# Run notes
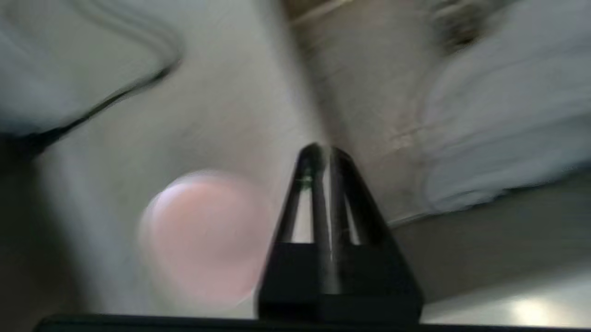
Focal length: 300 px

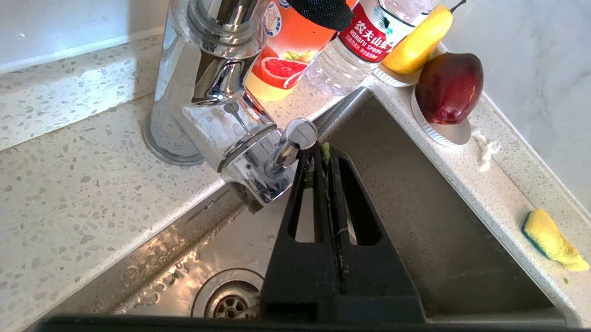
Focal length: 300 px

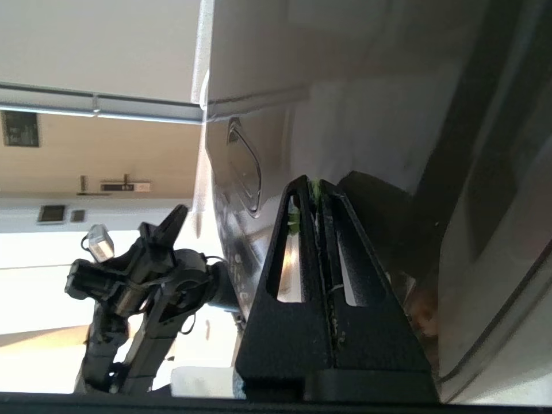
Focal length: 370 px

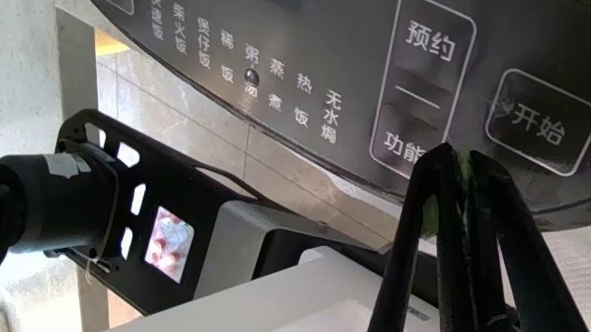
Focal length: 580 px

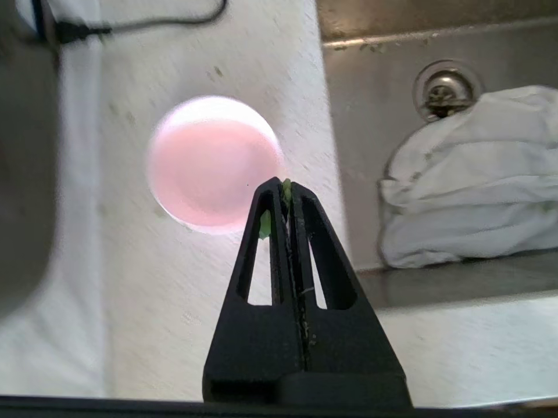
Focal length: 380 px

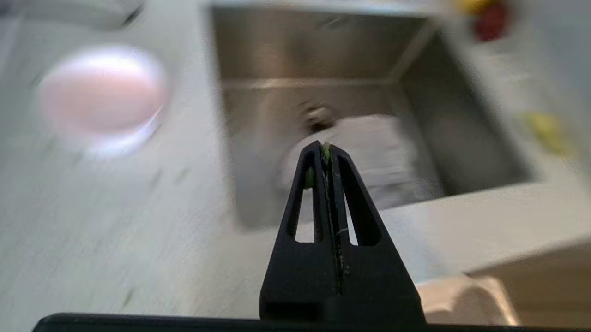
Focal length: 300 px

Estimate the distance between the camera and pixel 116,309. 294 millimeters
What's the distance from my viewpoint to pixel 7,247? 299 millimeters
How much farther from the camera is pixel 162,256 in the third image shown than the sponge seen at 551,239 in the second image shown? 184 millimeters
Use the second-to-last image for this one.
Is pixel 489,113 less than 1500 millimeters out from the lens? yes
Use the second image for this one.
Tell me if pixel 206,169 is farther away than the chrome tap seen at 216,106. yes
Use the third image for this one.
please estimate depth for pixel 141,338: 639 millimeters
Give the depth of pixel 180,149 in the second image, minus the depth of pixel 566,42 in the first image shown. -254 millimeters
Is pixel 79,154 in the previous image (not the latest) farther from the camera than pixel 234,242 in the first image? yes
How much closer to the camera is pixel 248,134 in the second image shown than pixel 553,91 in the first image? 299 millimeters
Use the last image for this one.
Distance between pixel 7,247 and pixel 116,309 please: 128 millimeters
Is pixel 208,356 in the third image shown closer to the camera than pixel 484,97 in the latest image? no
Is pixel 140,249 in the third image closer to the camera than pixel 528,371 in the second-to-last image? no
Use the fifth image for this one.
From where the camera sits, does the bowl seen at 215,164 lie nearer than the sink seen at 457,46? yes
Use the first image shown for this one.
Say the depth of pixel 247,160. 307 millimeters
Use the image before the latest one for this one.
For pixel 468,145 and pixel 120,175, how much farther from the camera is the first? 285 millimeters
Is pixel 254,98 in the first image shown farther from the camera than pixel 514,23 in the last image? no
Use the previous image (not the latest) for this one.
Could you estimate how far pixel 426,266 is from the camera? 625 millimeters
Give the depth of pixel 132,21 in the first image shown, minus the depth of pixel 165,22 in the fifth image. -95 millimeters
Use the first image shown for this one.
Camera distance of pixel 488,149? 494 millimeters
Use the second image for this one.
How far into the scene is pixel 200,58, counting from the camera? 146 millimeters
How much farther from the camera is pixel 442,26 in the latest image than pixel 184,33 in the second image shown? 491 millimeters
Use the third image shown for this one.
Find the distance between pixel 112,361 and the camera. 635 millimeters
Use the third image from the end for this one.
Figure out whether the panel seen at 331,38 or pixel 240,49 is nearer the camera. the panel seen at 331,38
